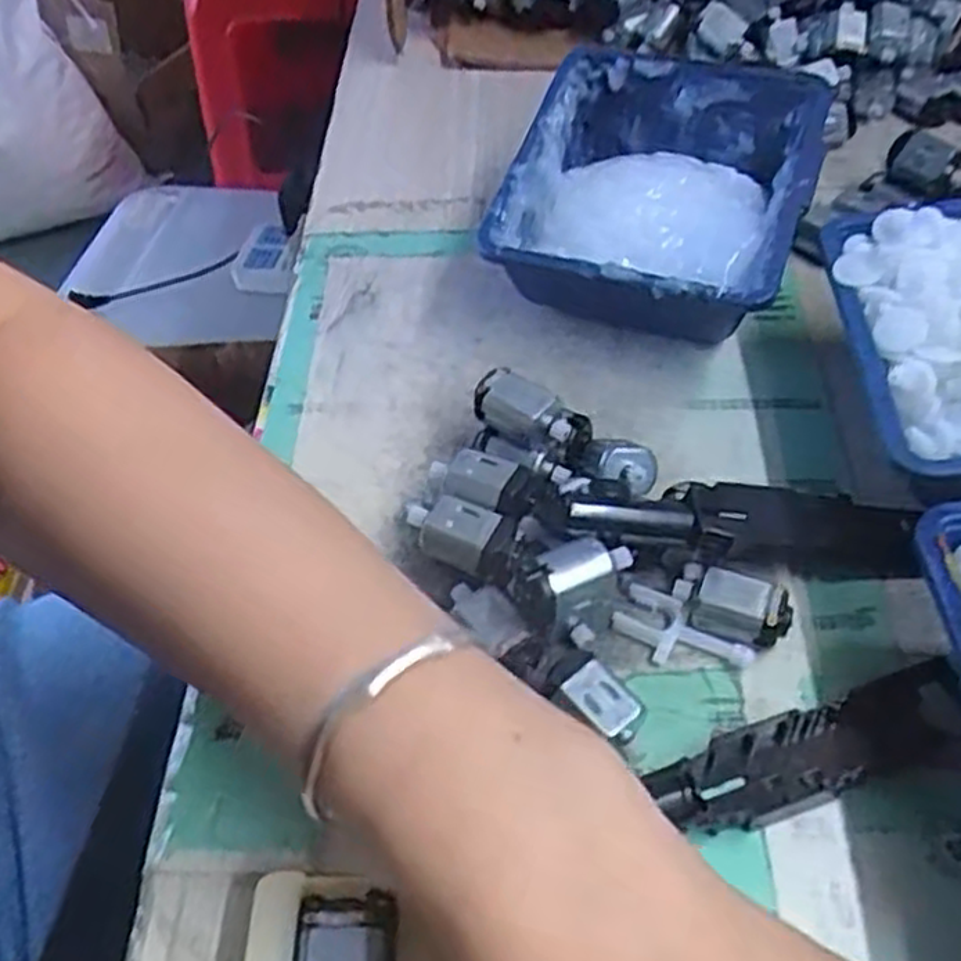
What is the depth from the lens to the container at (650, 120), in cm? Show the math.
Edge pixels: (518, 149), (800, 220)
Physical size parallel to the image plane: about 11.6 cm
Size in pixels = sqrt((800 - 518)^2 + (220 - 149)^2) = 291 px
Focal length: about 960 px
Depth = focal length * physical size / size in pixels = 960 * 11.6 / 291 = 38.3 cm
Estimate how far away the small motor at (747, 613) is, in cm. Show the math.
Edge pixels: (696, 594), (791, 624)
Physical size parallel to the image plane: about 3.0 cm
Size in pixels = sqrt((791 - 696)^2 + (624 - 594)^2) = 100 px
Depth = focal length * physical size / size in pixels = 960 * 3.0 / 100 = 28.8 cm
